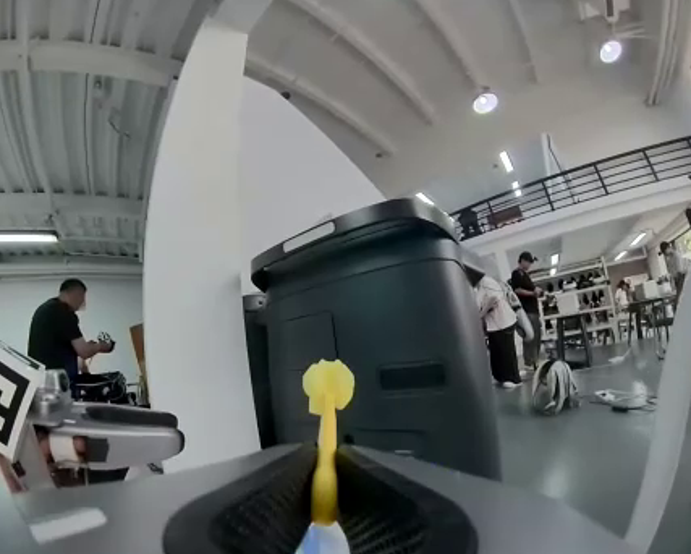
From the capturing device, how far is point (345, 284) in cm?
51.0

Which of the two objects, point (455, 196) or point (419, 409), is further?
point (455, 196)

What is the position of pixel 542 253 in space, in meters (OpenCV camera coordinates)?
(4.320, -0.666, 4.668)

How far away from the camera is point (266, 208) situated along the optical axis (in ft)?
5.841

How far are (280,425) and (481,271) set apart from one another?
2.017 ft

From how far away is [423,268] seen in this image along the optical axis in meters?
0.462

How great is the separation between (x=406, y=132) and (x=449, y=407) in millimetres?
6454

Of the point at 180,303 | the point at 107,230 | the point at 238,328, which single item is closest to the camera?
the point at 180,303

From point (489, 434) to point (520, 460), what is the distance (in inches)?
47.59

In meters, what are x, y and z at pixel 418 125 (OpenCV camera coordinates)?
(1.697, -3.558, 5.342)

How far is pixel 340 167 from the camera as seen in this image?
2836mm

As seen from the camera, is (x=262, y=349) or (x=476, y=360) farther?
(x=262, y=349)

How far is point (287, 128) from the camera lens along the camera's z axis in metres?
2.322

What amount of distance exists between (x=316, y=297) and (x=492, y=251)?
526.9 cm

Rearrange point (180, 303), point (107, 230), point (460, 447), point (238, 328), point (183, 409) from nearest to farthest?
point (460, 447) → point (183, 409) → point (180, 303) → point (238, 328) → point (107, 230)

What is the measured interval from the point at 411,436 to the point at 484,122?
650.1cm

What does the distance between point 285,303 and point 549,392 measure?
2160 millimetres

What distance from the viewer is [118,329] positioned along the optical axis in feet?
7.260

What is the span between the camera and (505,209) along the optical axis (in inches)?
199.24

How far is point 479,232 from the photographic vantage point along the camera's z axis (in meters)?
5.240

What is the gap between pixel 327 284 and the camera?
1.736 ft

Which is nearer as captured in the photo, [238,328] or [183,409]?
[183,409]

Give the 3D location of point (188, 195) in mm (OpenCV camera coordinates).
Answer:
(-402, -228, 566)
